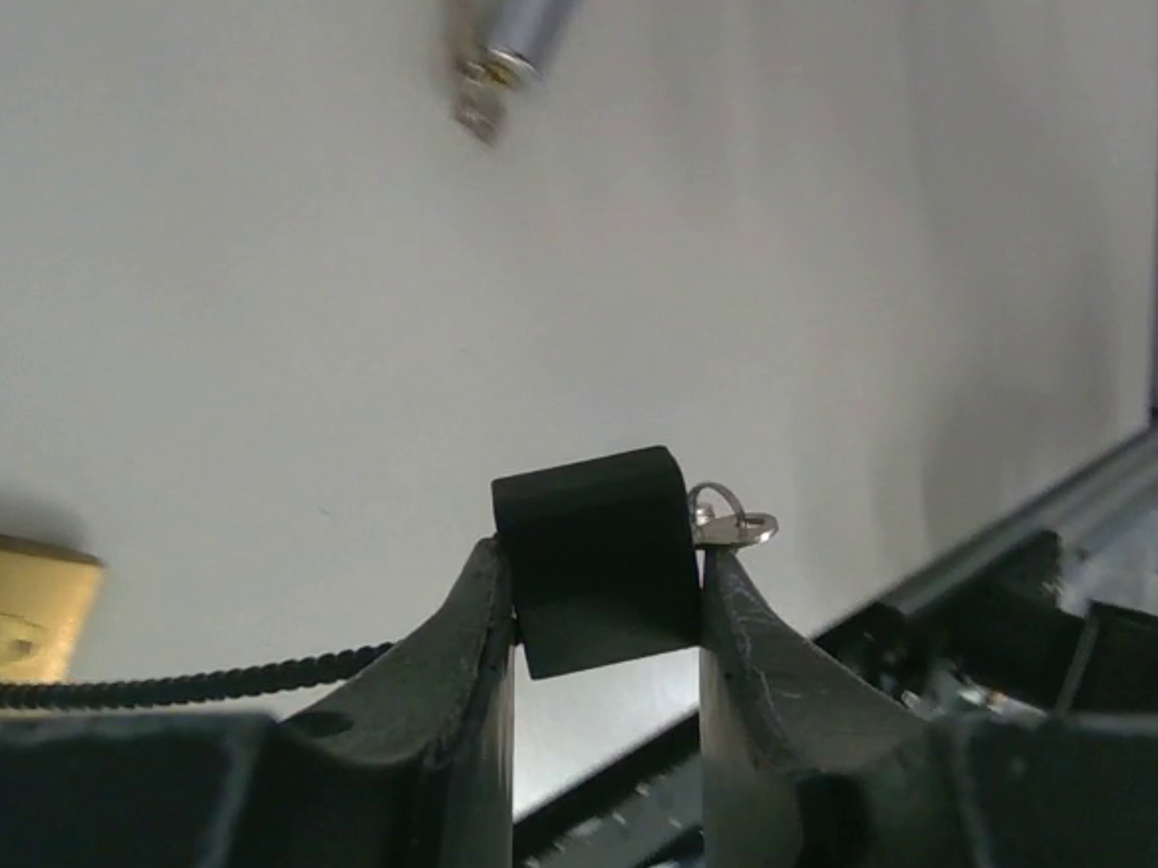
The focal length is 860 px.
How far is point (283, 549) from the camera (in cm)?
29.0
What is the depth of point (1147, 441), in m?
0.679
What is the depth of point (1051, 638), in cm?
49.5
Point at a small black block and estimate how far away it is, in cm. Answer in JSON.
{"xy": [592, 515], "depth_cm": 14.0}
